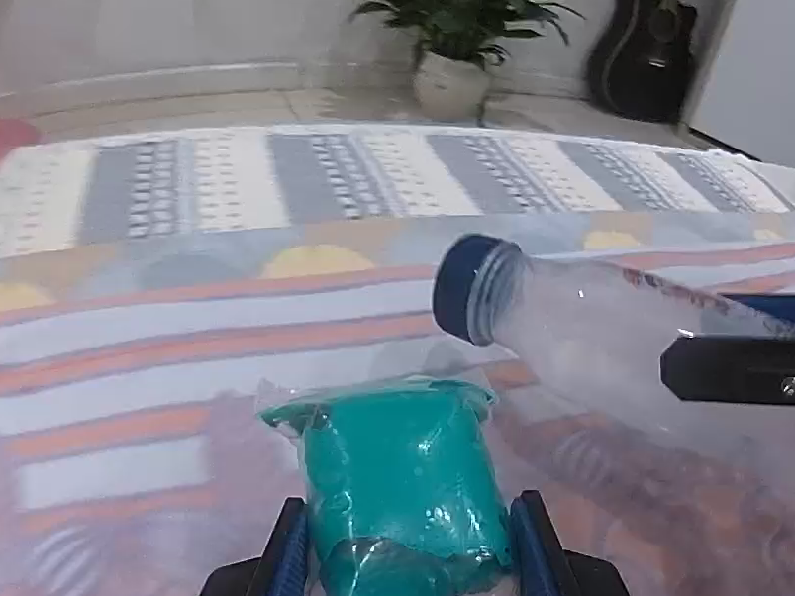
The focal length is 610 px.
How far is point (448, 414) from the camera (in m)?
0.117
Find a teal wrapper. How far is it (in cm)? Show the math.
Pixel: (407, 518)
Edge pixels: (310, 524), (498, 491)
Apparent size = sqrt((498 - 310)^2 + (524 - 491)^2) = 191 px
True size ≈ 3.4 cm
Depth = focal length * true size / apparent size = 610 * 3.4 / 191 = 10.9 cm
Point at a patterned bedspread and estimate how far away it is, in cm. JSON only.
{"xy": [71, 450], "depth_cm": 19.2}
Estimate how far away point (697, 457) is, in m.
0.251
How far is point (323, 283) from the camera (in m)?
0.286
